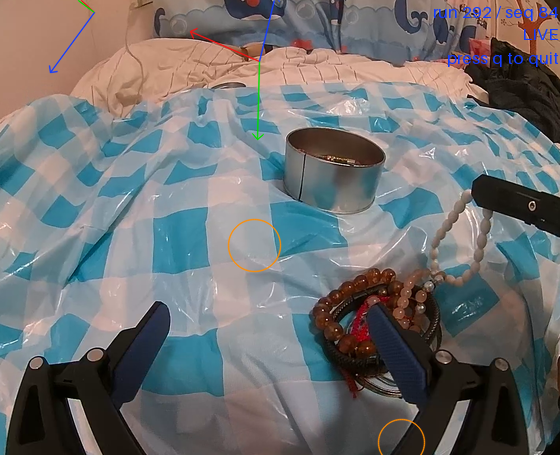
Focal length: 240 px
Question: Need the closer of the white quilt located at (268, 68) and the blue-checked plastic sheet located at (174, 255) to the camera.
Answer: the blue-checked plastic sheet

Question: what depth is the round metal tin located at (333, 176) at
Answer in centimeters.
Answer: 19.8 centimeters

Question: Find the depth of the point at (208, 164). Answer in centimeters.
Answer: 29.0 centimeters

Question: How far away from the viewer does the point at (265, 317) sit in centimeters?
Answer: 15.9 centimeters

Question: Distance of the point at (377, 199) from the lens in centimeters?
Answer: 23.9 centimeters

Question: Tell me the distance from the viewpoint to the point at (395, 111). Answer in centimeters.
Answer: 42.3 centimeters

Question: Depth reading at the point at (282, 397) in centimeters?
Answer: 10.9 centimeters

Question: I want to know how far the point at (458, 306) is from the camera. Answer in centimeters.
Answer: 14.3 centimeters

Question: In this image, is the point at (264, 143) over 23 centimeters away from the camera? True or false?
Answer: true

